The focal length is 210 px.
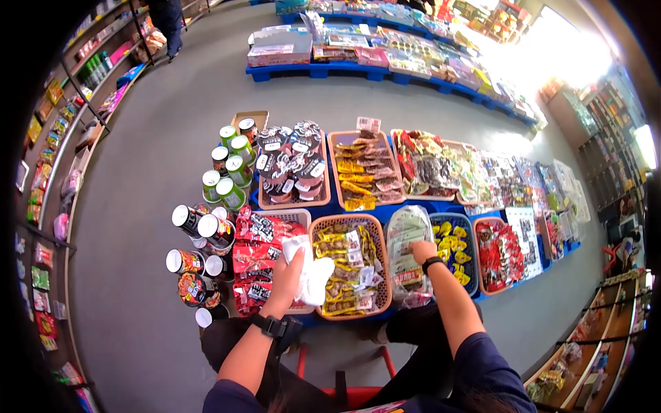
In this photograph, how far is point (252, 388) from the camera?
27.0cm

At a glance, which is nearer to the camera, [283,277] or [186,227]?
[283,277]

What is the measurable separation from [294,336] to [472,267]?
2.384 ft

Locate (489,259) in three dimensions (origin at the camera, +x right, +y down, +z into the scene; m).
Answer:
(0.595, 0.147, 0.666)

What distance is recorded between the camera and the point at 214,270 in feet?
1.958

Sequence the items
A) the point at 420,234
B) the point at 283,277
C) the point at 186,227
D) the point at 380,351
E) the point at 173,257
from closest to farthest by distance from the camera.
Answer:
the point at 283,277 < the point at 173,257 < the point at 186,227 < the point at 420,234 < the point at 380,351

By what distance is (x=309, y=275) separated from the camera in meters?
0.407

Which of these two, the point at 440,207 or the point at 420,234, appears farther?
the point at 440,207

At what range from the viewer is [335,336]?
786mm

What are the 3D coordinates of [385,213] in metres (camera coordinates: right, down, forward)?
(0.183, -0.030, 0.801)

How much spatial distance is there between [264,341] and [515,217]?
135.1 cm

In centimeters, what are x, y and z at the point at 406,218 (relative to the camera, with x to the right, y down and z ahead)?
(22.9, -1.0, 68.5)

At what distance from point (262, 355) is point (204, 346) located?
14.6 centimetres

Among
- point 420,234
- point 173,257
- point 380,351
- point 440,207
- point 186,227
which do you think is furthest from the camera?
point 440,207

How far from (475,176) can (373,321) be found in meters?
0.794

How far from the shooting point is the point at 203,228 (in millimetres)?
512

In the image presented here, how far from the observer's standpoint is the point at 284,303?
34.9 centimetres

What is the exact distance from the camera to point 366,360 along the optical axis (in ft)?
2.510

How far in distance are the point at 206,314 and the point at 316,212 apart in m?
0.533

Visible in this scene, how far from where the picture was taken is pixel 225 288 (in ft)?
2.227

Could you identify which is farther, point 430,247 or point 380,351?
point 380,351

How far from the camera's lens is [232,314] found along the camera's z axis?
0.670 meters

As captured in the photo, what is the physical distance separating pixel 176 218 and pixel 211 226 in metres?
0.137
